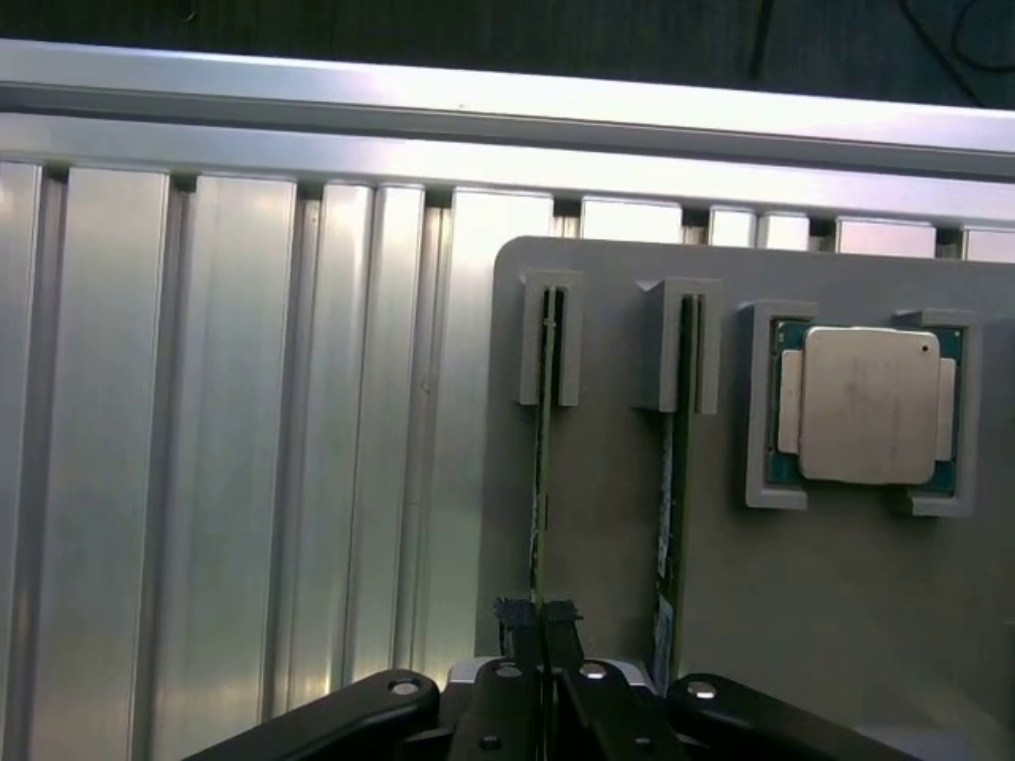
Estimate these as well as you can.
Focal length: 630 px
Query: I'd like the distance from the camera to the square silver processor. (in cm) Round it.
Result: Its depth is about 17 cm.
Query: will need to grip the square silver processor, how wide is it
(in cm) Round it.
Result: I'd say 4 cm.
